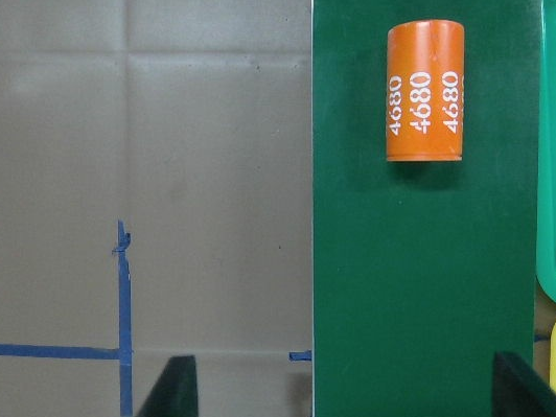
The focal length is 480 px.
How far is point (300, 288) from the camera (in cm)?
39.7
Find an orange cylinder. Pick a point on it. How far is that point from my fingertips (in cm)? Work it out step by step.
Where the fingertips would meet: at (343, 368), depth ≈ 16.0 cm
Orange cylinder: at (425, 49), depth ≈ 27.5 cm
Ahead = object depth - fingertip depth = 27.5 - 16.0 = 11.5 cm
Right of the fingertips ≈ 5.5 cm
Down from the fingertips ≈ -13.8 cm
Total distance = √(ahead² + right² + down²) = √(11.5² + 5.5² + (-13.8)²) = 18.8 cm
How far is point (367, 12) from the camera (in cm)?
31.2
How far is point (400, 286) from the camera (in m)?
0.321
